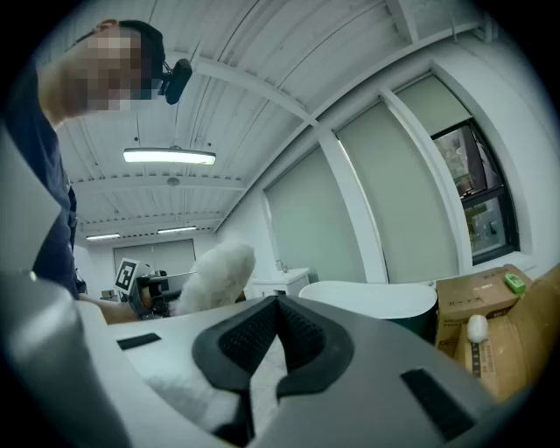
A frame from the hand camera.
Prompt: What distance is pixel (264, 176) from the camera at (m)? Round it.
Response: 2.46 meters.

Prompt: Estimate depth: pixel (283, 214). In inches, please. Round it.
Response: 93 inches.

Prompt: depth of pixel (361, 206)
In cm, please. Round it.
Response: 127 centimeters.

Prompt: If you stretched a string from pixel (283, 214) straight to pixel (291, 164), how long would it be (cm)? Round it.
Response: 88 centimeters.

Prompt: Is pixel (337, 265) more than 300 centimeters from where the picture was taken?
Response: Nope.

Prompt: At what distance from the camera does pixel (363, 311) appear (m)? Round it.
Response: 1.12 meters.

